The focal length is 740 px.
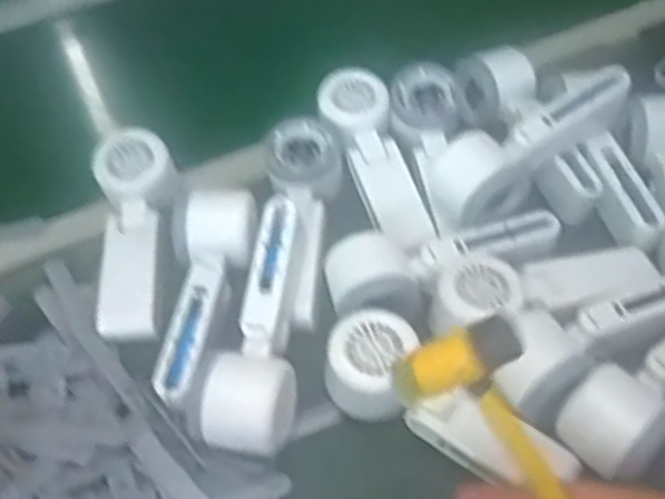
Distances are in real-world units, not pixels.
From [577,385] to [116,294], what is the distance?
1.027 feet

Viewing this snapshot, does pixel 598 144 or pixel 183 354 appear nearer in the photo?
pixel 183 354

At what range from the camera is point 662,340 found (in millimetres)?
455

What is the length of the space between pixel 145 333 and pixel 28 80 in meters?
0.417

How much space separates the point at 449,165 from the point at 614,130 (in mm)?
142

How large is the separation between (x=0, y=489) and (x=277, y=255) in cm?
21.2

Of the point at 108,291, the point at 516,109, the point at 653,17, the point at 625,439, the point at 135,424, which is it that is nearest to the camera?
the point at 625,439

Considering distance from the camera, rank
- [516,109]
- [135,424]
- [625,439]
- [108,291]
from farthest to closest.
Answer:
[516,109] > [108,291] > [135,424] > [625,439]

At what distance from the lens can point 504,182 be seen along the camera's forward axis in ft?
1.687

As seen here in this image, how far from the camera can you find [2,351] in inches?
20.12

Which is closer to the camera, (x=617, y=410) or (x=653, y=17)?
(x=617, y=410)

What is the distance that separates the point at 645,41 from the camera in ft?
2.215

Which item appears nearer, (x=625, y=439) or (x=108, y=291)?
(x=625, y=439)

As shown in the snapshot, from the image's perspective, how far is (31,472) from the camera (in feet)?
1.458

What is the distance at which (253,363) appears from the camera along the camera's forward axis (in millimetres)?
459

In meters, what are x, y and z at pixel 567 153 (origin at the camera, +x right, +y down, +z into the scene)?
(0.179, -0.074, 0.559)

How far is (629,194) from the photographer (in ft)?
1.760

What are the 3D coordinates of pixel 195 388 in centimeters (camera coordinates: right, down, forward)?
(-8.4, 8.6, 45.8)

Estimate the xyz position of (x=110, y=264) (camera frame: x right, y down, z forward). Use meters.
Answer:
(-0.160, 0.011, 0.536)

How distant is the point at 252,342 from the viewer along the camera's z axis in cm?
46.1

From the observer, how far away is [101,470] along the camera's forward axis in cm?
44.5

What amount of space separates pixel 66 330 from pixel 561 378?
1.096ft

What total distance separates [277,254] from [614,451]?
23.8 cm
